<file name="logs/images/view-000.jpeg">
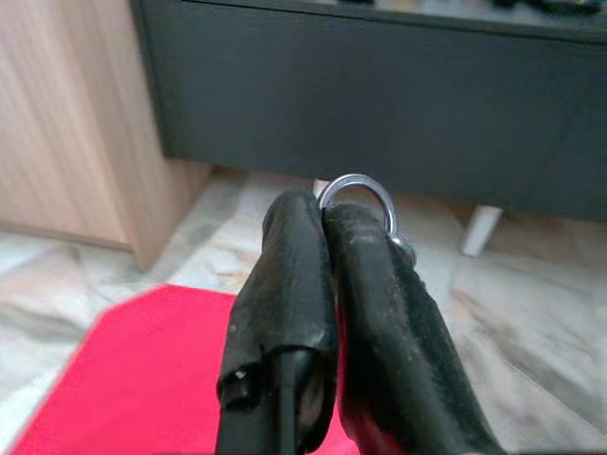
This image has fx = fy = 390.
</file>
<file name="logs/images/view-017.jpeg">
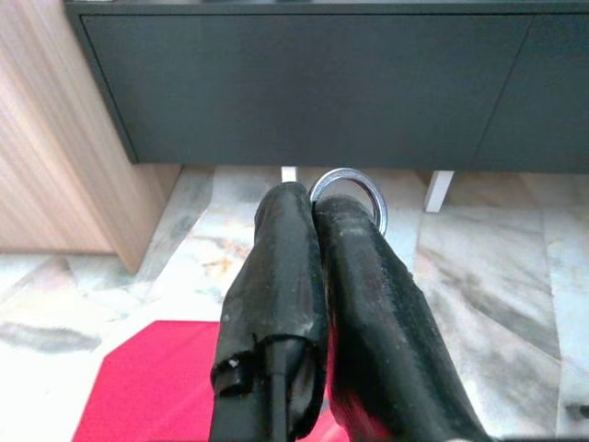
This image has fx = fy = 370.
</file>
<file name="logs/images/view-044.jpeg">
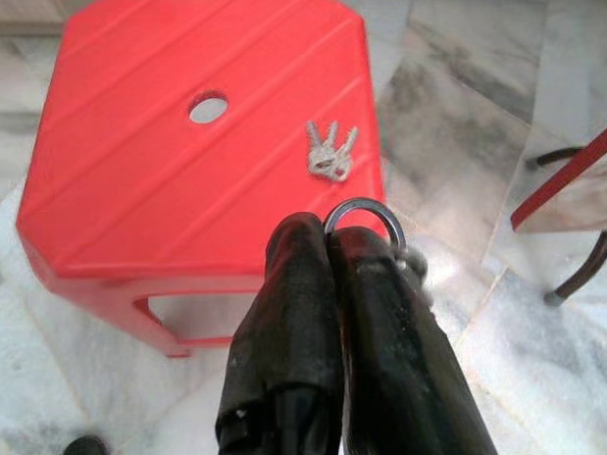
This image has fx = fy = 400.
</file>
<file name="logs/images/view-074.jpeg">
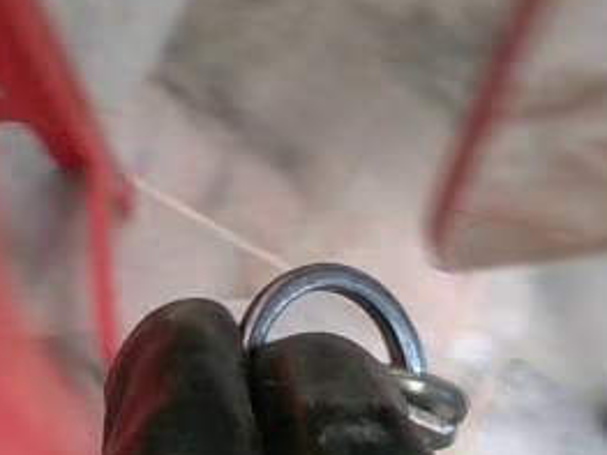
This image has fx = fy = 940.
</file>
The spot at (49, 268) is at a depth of 0.739 m.
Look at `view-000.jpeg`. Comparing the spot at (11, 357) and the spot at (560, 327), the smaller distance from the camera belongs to the spot at (11, 357).
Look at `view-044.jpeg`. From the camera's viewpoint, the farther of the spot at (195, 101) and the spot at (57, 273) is the spot at (195, 101).
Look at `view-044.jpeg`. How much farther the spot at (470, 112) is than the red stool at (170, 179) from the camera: 0.556 m.
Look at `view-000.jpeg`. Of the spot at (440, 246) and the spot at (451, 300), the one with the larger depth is the spot at (440, 246).
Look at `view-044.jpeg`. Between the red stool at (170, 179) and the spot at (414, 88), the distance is 0.727 m.
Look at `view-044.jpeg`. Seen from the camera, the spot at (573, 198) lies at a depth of 0.393 m.
